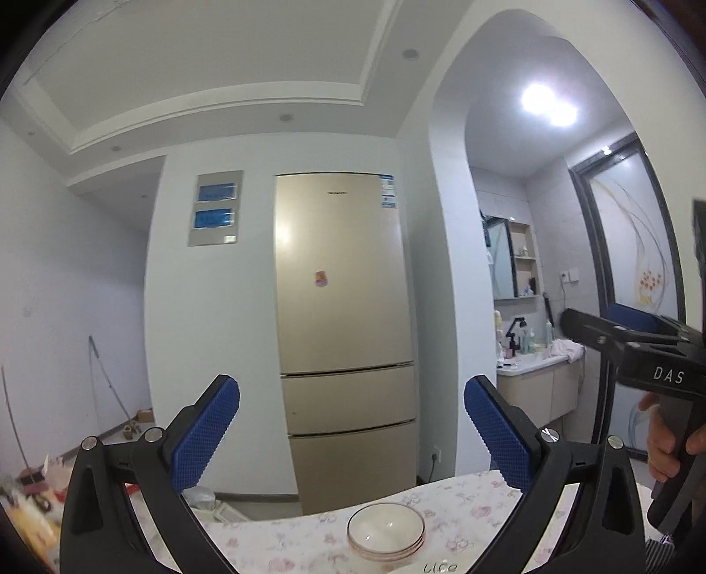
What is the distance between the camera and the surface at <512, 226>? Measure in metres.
1.792 m
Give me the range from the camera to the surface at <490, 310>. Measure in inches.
47.5 in
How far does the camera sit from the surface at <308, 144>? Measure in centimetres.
161.5 cm
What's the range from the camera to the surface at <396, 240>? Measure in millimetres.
1081 mm
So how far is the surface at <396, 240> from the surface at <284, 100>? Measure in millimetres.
1158 mm
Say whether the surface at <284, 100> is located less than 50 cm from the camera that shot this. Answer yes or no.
no
